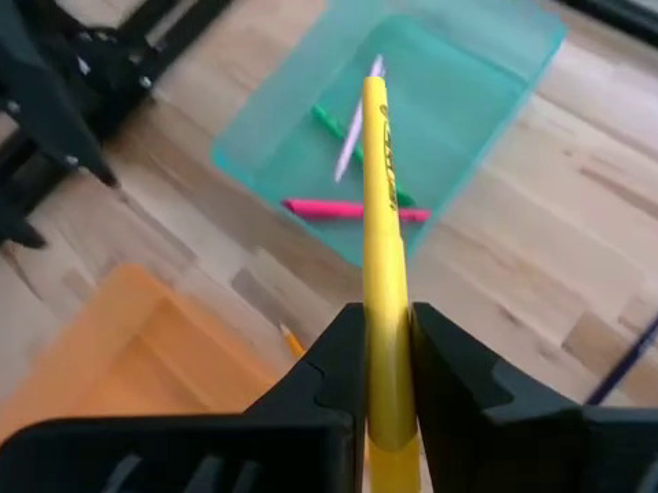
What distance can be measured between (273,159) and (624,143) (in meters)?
0.317

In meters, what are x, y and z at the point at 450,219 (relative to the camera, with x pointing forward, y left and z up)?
(0.384, -0.106, 0.023)

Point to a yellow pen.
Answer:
[374, 192]

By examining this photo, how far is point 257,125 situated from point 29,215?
25.6 centimetres

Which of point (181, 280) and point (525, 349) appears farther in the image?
point (181, 280)

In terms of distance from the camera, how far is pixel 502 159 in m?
0.390

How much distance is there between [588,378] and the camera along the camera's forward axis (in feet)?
1.068

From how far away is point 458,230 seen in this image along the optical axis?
1.246ft

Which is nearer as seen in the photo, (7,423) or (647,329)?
(647,329)

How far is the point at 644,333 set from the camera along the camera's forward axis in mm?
326

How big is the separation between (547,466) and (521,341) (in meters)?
0.330

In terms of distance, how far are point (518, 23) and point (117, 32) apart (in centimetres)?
42.0

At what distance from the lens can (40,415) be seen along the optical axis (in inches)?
14.80

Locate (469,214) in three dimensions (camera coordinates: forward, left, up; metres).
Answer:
(0.382, -0.123, 0.028)

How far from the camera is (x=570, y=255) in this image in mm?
354

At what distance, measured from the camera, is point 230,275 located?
16.07 inches

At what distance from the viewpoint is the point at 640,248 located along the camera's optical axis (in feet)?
1.130

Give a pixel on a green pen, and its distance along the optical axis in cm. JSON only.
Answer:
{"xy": [331, 122], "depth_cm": 42.7}

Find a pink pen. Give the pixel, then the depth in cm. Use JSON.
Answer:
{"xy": [352, 210], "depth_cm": 39.9}
